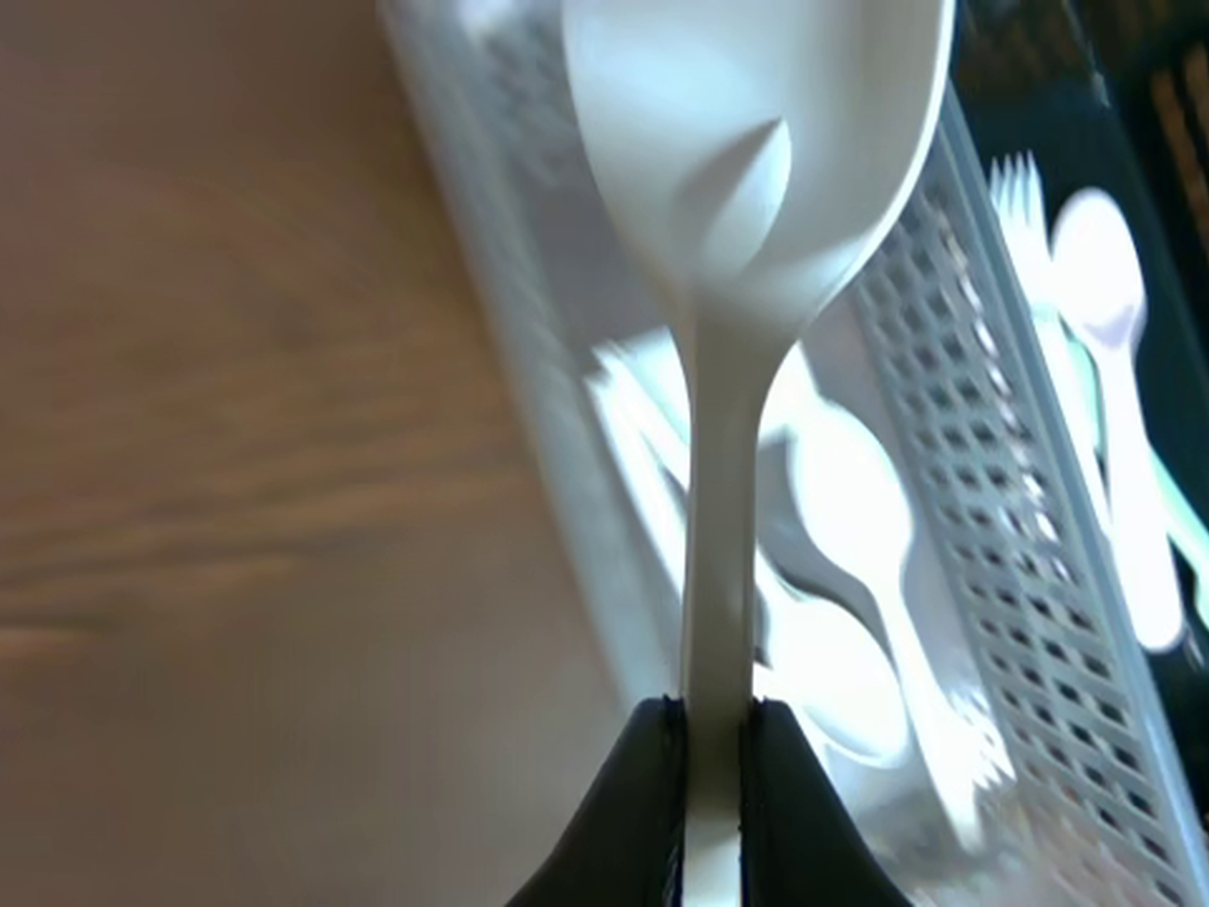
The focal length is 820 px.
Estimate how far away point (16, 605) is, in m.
0.263
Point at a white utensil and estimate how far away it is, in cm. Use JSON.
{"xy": [840, 469], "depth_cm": 29.1}
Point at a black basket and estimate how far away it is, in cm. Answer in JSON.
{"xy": [1197, 104], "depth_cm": 26.9}
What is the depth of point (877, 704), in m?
0.294
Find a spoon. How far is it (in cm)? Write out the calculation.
Location: (1091, 243)
Edge pixels: (1086, 189), (1155, 650)
Size in pixels = √((1155 − 1086)² + (650 − 189)²) = 466 px
Physical size ≈ 16.6 cm
Depth = focal length × physical size ÷ size in pixels = 820 × 16.6 ÷ 466 = 29.2 cm
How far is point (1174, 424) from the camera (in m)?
0.296
